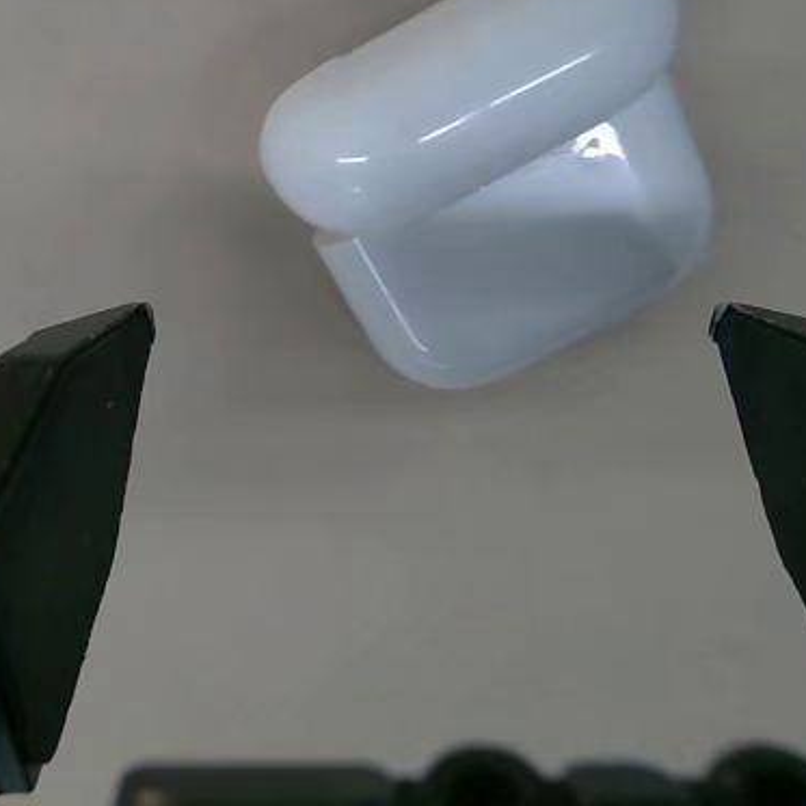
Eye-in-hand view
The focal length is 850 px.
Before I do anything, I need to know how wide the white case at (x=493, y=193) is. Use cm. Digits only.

4.6

